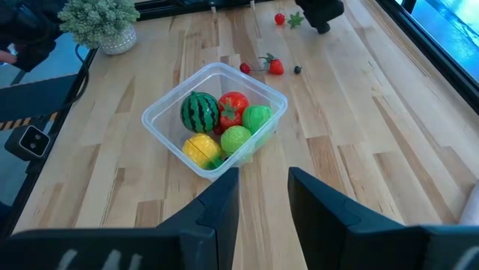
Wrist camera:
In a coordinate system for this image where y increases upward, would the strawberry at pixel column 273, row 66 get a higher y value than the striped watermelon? Yes.
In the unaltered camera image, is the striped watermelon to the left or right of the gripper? Left.
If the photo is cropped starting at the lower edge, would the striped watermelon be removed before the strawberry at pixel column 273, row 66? Yes.
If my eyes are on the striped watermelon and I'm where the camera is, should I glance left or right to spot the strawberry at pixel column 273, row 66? Right.
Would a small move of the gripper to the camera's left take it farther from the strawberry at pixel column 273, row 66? Yes.
